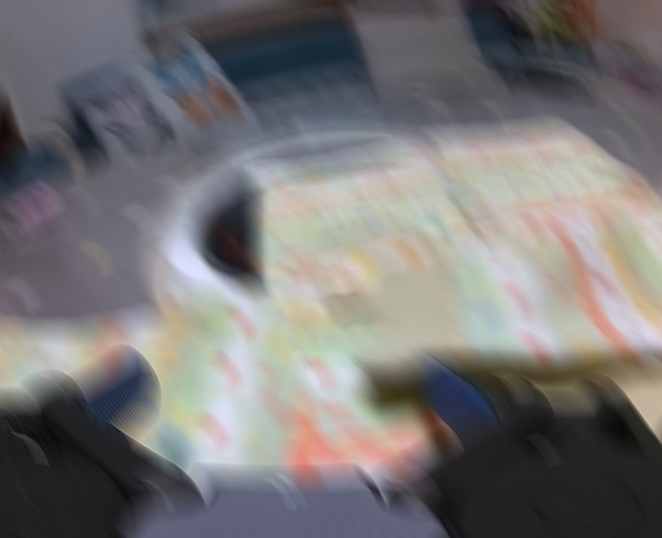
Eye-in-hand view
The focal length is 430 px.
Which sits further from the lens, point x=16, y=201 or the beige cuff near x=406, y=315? point x=16, y=201
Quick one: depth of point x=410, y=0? 2168 millimeters
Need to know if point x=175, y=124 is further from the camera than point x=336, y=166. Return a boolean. true
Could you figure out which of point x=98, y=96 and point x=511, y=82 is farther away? point x=98, y=96
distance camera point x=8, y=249 370 millimeters
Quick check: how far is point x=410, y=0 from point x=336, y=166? 2379 millimeters
